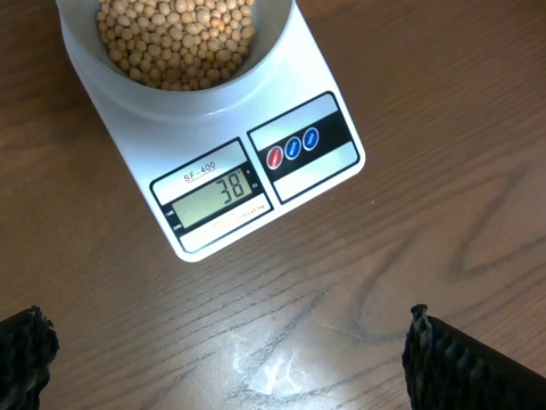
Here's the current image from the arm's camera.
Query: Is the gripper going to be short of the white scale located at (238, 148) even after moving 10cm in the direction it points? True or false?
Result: true
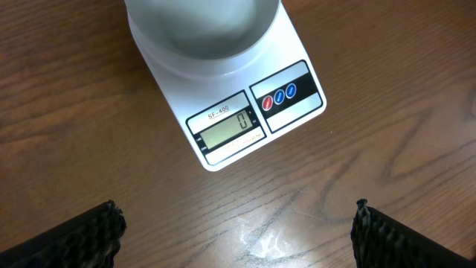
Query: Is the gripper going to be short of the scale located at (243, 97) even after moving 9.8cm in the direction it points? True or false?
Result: true
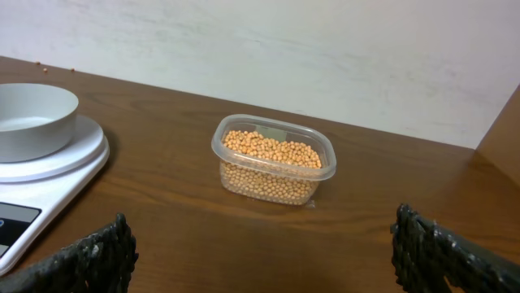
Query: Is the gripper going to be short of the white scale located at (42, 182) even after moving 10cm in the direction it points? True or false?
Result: true
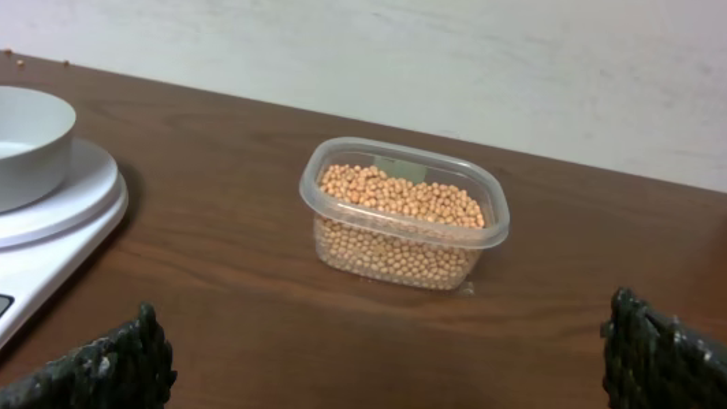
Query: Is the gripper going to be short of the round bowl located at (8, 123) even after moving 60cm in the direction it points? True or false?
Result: false
